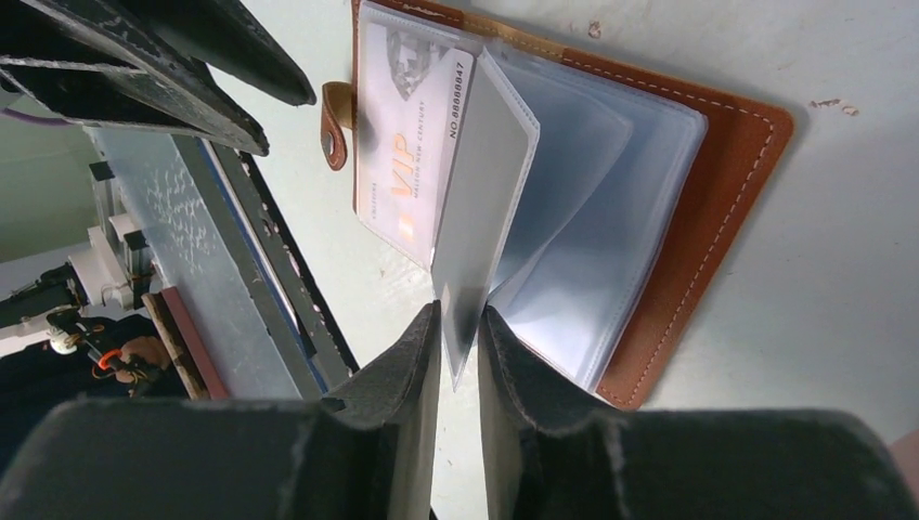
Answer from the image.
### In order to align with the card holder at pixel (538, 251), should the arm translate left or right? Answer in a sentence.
With the gripper as reference, the card holder at pixel (538, 251) sits to the right.

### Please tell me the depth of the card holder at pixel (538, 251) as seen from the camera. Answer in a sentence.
The card holder at pixel (538, 251) sits 14.7 cm from the camera.

